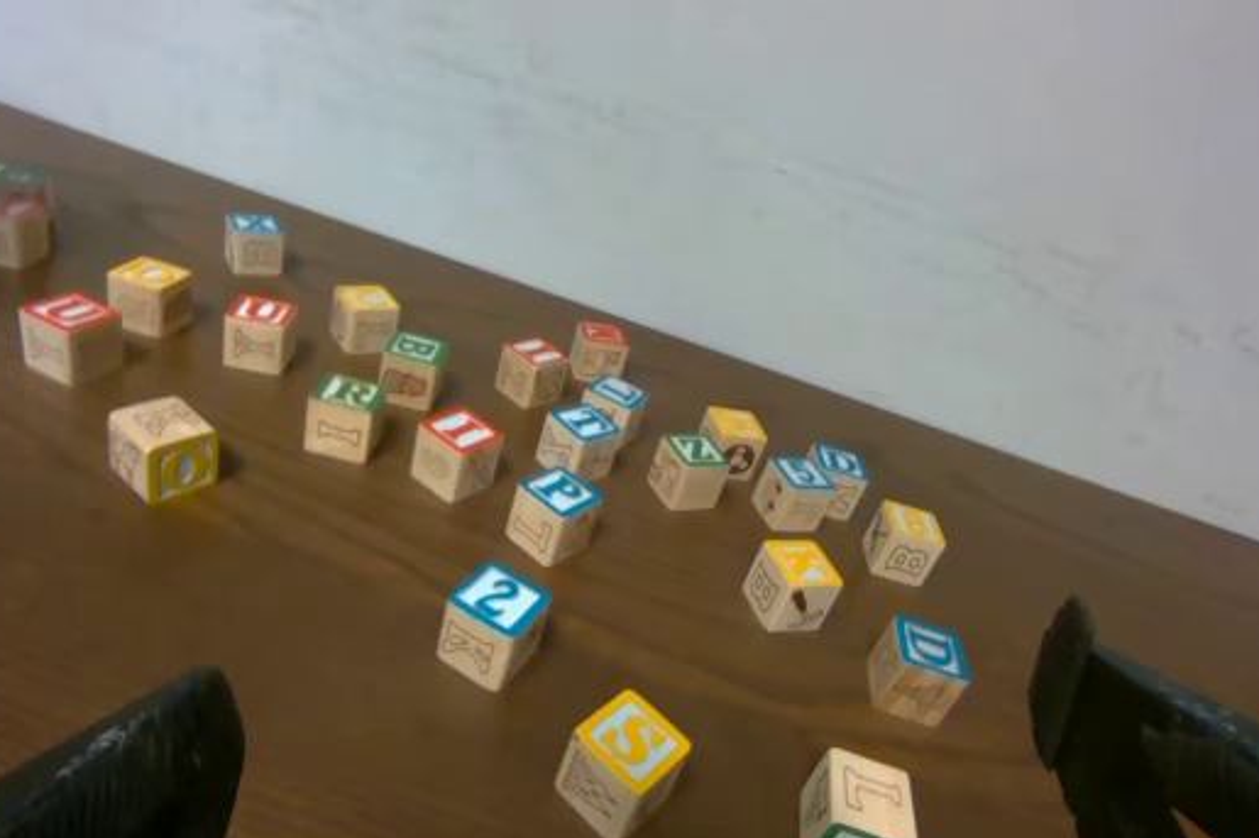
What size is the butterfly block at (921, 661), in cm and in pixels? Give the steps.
Physical span ~ 4.1 cm
Endpoints: (903, 717), (933, 627)
Span in the image = sqrt((933 - 903)**2 + (717 - 627)**2) = 95 px
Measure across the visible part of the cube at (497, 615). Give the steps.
Physical span ~ 4.1 cm
Endpoints: (464, 673), (520, 576)
Span in the image = sqrt((520 - 464)**2 + (673 - 576)**2) = 112 px
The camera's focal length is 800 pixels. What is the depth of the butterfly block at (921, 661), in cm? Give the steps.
Depth = focal length * physical span / span in the image = 800 * 4.1 / 95 = 34.5 cm
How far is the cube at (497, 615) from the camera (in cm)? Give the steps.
Depth = focal length * physical span / span in the image = 800 * 4.1 / 112 = 29.3 cm
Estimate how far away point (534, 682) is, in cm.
30.6
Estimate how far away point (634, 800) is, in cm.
24.8
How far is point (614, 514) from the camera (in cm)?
41.1
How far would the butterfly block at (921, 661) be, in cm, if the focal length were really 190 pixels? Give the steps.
Depth = focal length * physical span / span in the image = 190 * 4.1 / 95 = 8.2 cm
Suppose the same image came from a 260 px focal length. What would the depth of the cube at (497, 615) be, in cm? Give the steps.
Depth = focal length * physical span / span in the image = 260 * 4.1 / 112 = 9.5 cm
